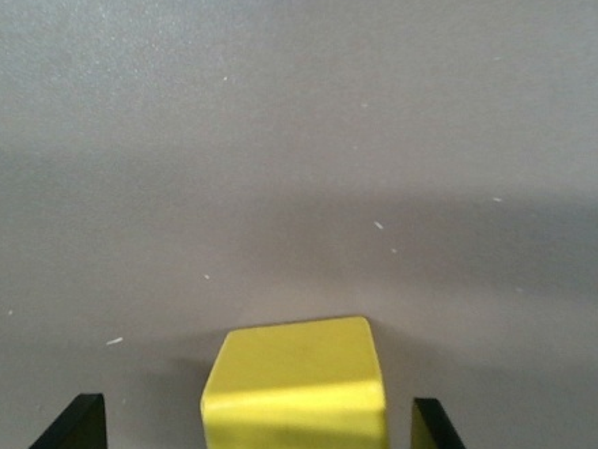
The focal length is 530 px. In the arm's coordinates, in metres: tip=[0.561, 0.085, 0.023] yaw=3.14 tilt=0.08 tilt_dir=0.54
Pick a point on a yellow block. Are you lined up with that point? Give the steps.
Yellow block: at (299, 423)
Where the gripper would land: (263, 411)
Gap right in the picture: about 0.013 m
Gap up in the picture: about 0.011 m (as if seen from straight overhead; perspective puts the point's pixel below the landing spot)
Picture right, in the arm's axes = (cos(yaw), sin(yaw)) = (cos(3.14), sin(3.14)) = (-1.000, 0.002)
Picture up, in the arm's axes = (-sin(yaw), cos(yaw)) = (-0.002, -1.000)
Move = gap right * picture right + gap up * picture up = 0.013 * (-1.000, 0.002) + 0.011 * (-0.002, -1.000) = (-0.013, -0.011) m
Goal = tip + move = (0.561, 0.085) + (-0.013, -0.011) = (0.548, 0.074) m
Length of the move = sqrt((-0.013)^2 + (-0.011)^2) = 0.017 m
Lined up (within 0.02 m)? 0.017 < 0.02, so yes
